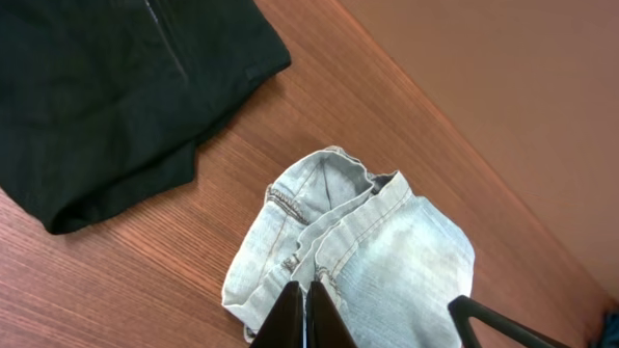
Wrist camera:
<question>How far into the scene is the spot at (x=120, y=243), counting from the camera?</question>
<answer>approx. 0.263m</answer>
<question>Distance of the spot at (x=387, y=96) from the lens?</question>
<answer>approx. 0.456m</answer>
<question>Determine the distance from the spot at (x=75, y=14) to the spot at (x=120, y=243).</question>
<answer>approx. 0.172m</answer>
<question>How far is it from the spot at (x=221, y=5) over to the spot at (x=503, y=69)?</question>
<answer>approx. 0.334m</answer>
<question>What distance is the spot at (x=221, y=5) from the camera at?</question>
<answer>approx. 0.307m</answer>
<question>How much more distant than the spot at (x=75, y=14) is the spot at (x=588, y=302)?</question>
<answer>approx. 0.390m</answer>
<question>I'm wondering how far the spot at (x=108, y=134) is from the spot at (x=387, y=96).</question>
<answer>approx. 0.339m</answer>
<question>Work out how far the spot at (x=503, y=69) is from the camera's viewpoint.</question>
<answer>approx. 0.410m</answer>
